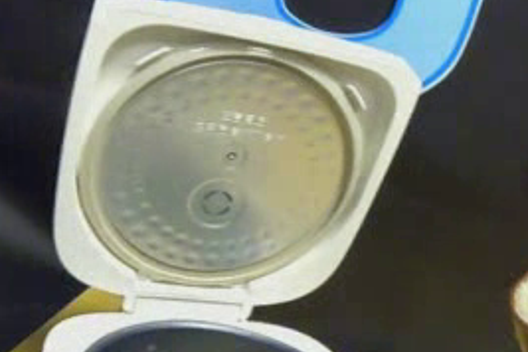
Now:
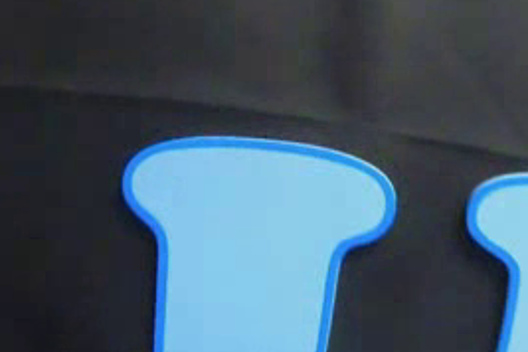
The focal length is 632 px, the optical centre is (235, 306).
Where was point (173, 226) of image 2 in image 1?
out of view
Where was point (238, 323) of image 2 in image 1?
out of view
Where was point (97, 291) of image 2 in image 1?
out of view
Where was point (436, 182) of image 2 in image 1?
out of view
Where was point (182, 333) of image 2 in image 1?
out of view
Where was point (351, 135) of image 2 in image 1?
out of view
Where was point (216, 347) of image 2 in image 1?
out of view
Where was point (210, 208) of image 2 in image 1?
out of view
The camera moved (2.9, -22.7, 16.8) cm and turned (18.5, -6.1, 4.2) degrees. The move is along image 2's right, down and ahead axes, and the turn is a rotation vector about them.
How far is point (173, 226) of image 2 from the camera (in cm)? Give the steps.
In image 1: out of view, so can't triangulate
Depth by eye ≈ 39.3 cm
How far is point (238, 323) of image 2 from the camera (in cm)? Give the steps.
In image 1: out of view, so can't triangulate
Depth by eye ≈ 40.3 cm
